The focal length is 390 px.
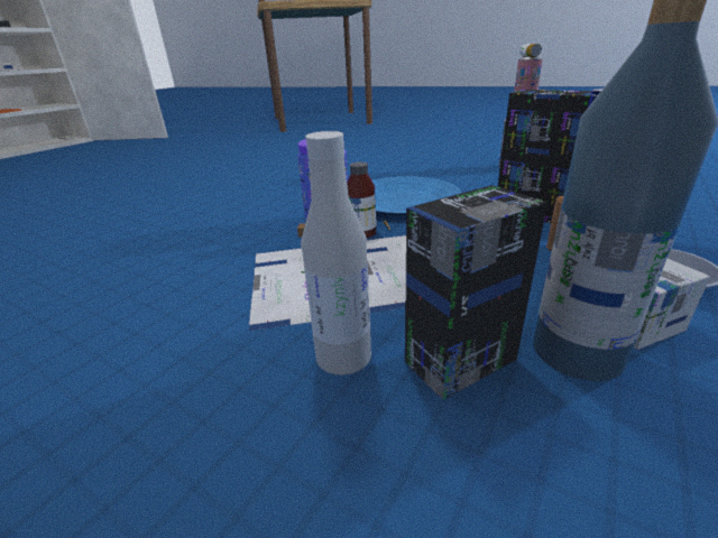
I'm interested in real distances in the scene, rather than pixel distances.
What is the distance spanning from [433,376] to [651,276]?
20.0 cm

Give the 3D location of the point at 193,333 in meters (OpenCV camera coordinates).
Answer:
(-0.200, 0.078, 0.474)

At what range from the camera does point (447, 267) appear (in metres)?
0.30

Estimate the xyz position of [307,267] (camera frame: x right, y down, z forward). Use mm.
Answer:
(-46, -2, 353)

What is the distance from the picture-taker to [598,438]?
0.32 m

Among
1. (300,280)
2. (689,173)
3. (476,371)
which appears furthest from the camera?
(300,280)

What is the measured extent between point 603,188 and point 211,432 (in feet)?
1.25

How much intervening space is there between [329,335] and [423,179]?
627 mm

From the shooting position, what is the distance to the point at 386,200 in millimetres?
844

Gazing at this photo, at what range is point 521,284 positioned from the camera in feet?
1.16

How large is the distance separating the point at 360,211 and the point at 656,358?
44.1 cm

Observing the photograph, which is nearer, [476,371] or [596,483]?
[596,483]

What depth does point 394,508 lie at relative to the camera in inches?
11.13

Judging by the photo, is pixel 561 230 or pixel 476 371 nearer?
pixel 561 230

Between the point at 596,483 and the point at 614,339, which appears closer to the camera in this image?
the point at 596,483

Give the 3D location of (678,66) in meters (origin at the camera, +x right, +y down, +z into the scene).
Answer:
(0.215, -0.136, 0.264)

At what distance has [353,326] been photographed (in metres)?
0.38

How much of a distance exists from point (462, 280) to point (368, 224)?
1.260 ft

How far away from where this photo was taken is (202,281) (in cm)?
58.2

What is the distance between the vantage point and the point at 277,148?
54.19 inches

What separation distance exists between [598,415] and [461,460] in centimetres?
13.4

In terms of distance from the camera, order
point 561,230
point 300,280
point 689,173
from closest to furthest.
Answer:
point 689,173, point 561,230, point 300,280

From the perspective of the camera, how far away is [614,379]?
37.9 cm
